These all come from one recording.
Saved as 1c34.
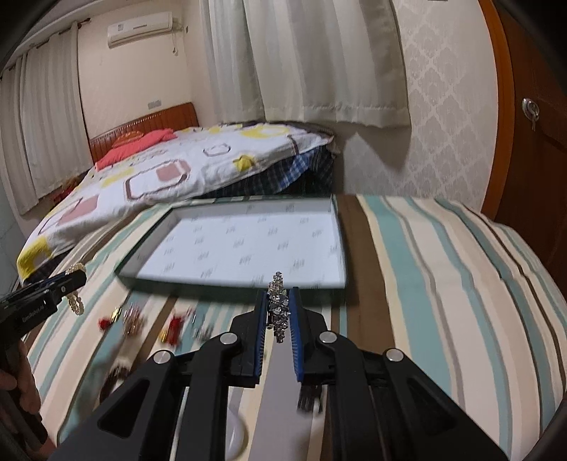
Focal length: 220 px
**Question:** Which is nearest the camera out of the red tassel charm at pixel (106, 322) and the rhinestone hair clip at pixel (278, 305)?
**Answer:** the rhinestone hair clip

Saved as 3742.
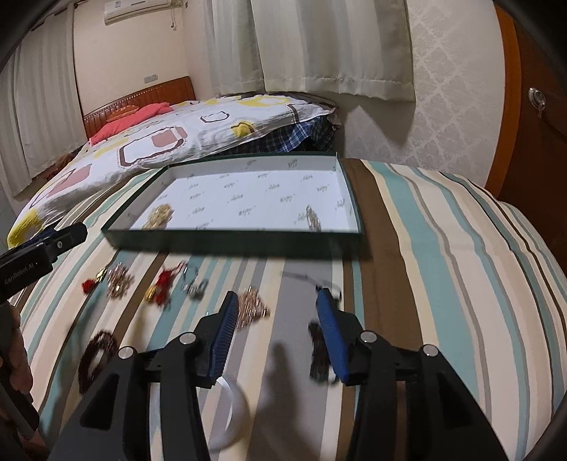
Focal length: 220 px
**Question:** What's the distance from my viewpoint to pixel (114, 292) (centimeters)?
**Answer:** approx. 19.2 cm

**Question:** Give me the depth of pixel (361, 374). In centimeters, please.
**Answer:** approx. 6.2 cm

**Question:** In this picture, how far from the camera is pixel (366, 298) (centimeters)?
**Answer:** approx. 17.4 cm

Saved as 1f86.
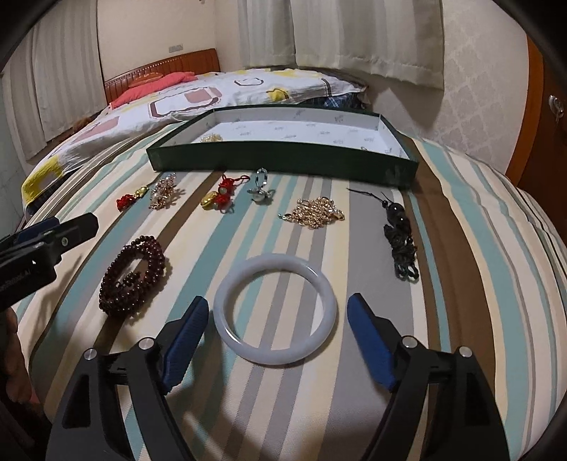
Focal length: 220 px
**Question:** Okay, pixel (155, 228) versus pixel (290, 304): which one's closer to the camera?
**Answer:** pixel (290, 304)

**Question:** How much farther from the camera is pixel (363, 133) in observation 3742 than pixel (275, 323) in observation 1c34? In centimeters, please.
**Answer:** 71.1 cm

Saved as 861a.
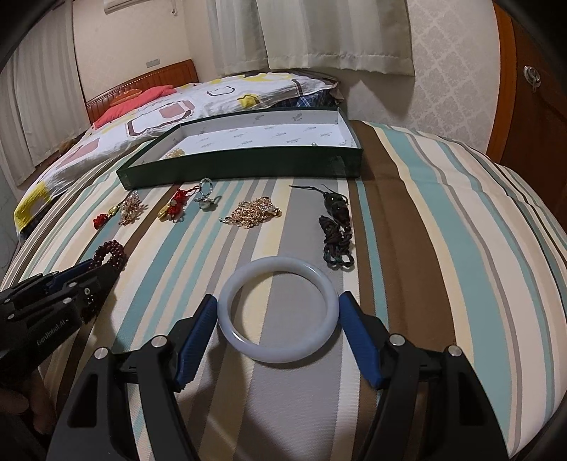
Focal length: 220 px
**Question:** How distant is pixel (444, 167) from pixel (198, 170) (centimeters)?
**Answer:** approx. 34.3 cm

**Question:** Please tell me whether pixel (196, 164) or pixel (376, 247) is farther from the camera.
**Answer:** pixel (196, 164)

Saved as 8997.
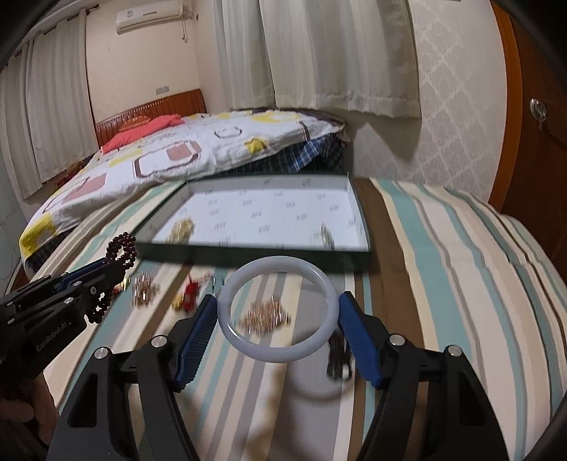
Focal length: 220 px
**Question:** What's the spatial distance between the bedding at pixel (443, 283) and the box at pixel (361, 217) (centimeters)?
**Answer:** approx. 13.8 cm

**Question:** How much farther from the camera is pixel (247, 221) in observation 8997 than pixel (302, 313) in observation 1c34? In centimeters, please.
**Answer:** 24.7 cm

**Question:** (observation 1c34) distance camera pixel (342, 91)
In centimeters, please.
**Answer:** approx. 71.1 cm

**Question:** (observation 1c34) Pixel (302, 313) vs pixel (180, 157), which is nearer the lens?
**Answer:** pixel (302, 313)

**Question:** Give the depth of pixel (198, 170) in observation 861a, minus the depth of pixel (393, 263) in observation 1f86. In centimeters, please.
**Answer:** 9.6 cm

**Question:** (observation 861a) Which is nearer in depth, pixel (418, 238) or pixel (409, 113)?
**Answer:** pixel (418, 238)

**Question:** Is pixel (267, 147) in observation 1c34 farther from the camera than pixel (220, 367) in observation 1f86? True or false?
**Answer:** true

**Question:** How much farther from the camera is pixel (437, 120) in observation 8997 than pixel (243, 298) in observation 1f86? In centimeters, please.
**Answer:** 40.1 cm

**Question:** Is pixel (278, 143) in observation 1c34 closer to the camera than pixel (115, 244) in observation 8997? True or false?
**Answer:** false

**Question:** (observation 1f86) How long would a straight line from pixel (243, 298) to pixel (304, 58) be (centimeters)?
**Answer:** approx. 132.3 cm

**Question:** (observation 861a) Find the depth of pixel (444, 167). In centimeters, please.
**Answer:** approx. 23.3 cm

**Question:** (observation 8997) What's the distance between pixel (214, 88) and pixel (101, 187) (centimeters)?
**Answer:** approx. 205.9 cm

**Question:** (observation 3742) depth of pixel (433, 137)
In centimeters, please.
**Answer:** approx. 56.4 cm

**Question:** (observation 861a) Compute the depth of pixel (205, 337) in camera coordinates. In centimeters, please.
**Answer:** approx. 9.3 cm

